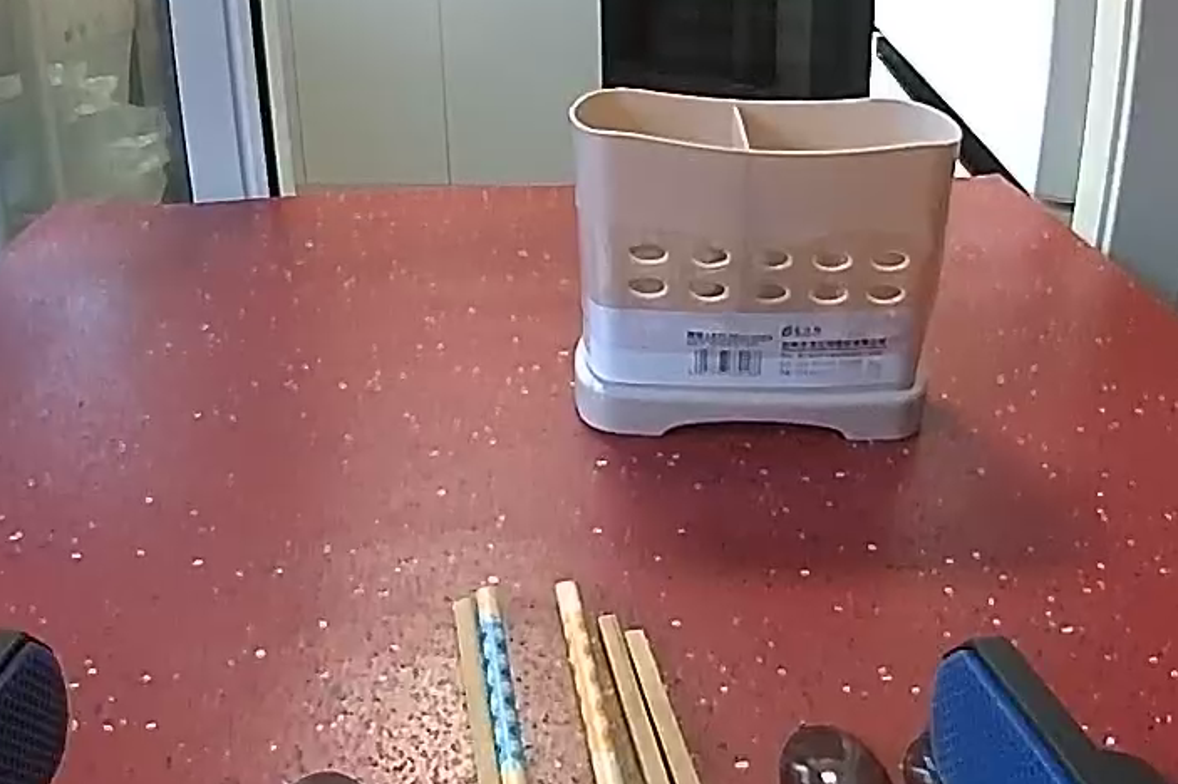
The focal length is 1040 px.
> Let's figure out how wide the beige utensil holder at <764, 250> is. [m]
0.15 m
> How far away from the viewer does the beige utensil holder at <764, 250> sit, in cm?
39 cm
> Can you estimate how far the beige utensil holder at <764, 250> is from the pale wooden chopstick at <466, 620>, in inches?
7 in
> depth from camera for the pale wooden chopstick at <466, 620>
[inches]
13 in
